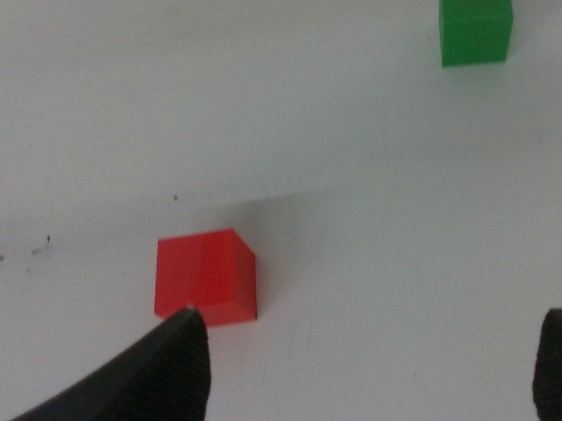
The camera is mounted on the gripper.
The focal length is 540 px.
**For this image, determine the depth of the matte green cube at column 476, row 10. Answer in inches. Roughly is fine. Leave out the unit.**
15

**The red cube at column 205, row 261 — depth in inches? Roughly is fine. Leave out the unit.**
13

